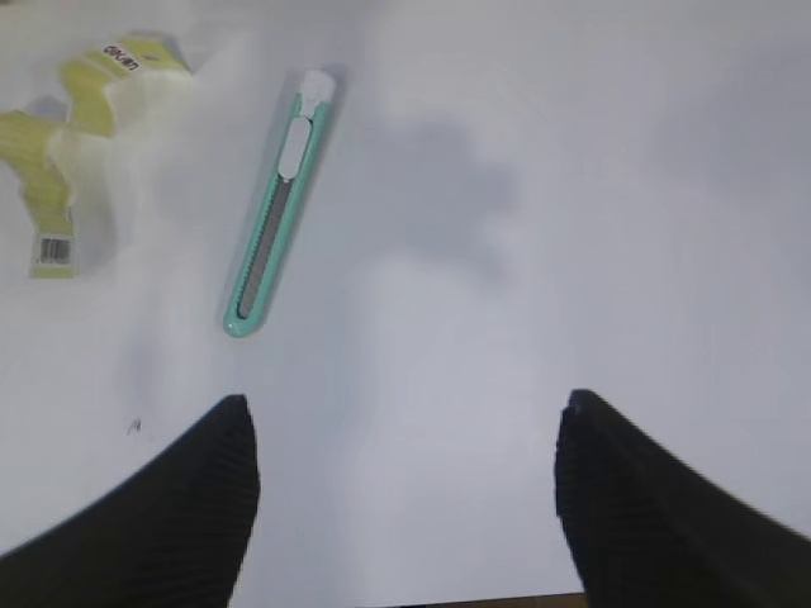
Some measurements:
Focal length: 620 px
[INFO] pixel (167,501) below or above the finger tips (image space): below
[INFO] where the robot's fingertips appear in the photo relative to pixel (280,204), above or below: below
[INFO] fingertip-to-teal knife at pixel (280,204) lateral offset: 5.2 centimetres left
